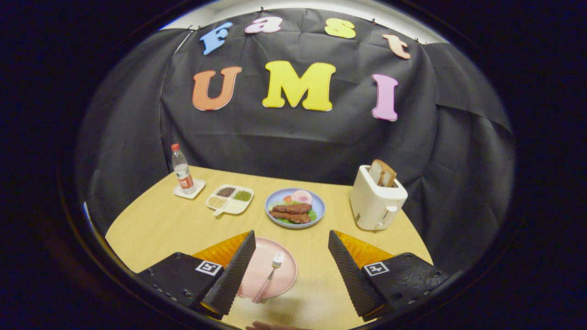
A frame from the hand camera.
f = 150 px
The camera sees the pink plate at (284,275) at a depth of 24.6 cm.
Relative to the camera, the point at (379,139) sits at a depth of 70.6 cm.
The point at (184,128) lies at roughly 68.9 cm from the camera.
